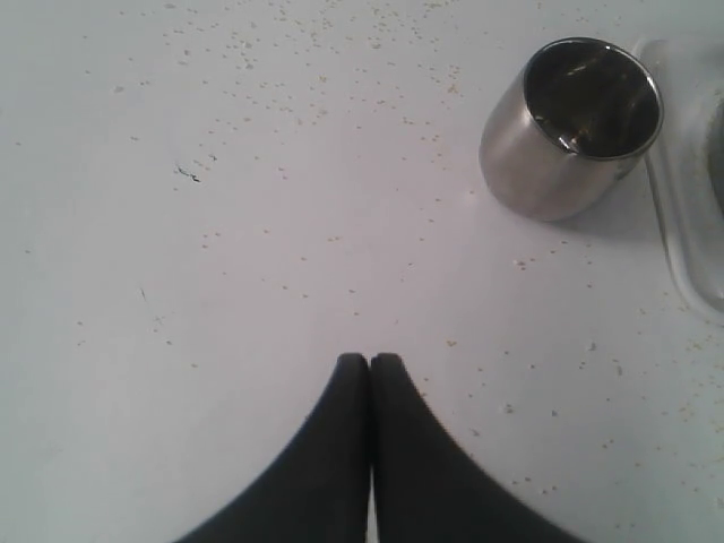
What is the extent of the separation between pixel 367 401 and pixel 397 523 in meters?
0.03

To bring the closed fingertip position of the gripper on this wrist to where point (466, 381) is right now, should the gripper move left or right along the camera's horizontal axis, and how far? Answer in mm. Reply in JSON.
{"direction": "right", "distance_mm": 50}

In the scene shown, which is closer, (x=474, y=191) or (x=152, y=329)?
(x=152, y=329)

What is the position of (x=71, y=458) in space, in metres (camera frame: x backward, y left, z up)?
(-0.244, 0.125, -0.092)

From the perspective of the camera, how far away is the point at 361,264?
291mm

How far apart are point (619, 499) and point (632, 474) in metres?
0.01

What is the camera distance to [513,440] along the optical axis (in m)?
0.27

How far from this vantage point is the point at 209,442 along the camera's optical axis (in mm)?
251

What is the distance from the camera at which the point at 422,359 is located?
27.5cm

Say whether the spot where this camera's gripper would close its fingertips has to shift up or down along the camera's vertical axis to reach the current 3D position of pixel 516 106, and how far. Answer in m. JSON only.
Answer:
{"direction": "up", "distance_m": 0.096}

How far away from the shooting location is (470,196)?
31.3 cm

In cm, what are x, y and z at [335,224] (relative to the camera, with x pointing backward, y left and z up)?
(-29.8, 1.3, 1.2)

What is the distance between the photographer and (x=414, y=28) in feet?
1.16

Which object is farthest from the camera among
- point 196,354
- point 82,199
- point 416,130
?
point 416,130

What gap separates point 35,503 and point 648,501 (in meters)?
0.27

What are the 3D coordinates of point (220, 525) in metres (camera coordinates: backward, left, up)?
(-0.061, 0.015, -0.030)

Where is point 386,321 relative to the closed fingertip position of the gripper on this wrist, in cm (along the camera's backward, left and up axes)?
(-16.1, -1.1, -0.6)

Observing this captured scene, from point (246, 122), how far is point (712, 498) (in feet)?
0.99

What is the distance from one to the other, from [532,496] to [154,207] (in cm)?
23.2

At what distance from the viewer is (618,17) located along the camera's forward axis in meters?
0.37

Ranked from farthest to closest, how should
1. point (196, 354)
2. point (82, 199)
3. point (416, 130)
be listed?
point (416, 130)
point (82, 199)
point (196, 354)

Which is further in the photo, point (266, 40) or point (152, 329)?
point (266, 40)

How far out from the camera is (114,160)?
29.9 centimetres

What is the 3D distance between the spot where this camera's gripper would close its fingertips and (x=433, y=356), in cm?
16.2

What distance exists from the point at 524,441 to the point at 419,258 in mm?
102

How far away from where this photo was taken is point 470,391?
0.27 metres
